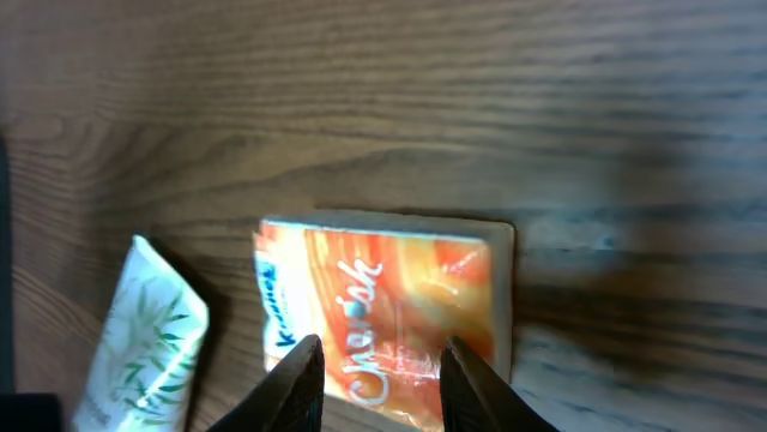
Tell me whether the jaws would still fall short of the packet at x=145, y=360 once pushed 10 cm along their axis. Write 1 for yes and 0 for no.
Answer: 0
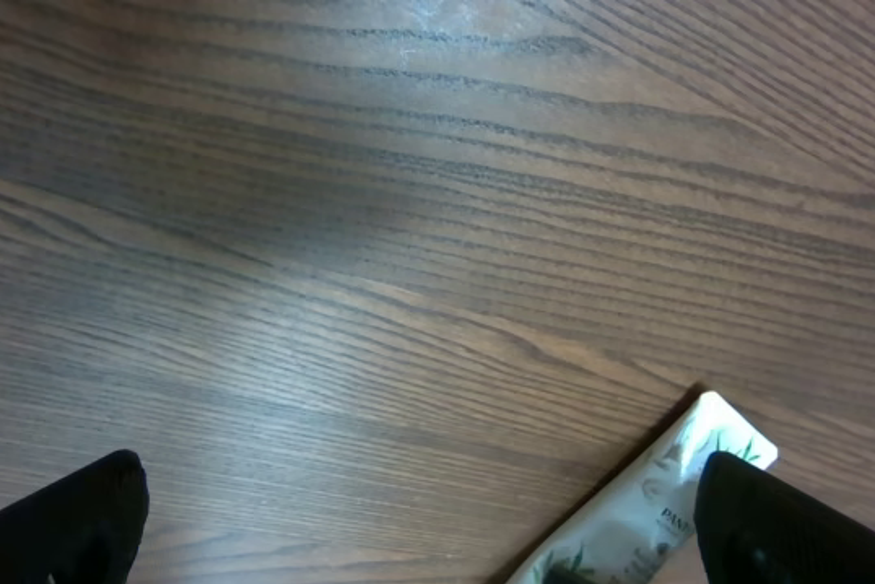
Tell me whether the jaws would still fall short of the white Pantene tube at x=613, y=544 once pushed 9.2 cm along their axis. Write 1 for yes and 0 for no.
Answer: 1
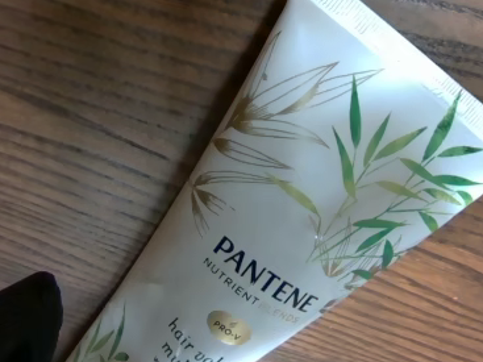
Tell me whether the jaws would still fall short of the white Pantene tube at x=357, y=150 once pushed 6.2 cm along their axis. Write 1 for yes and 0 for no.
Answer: 0
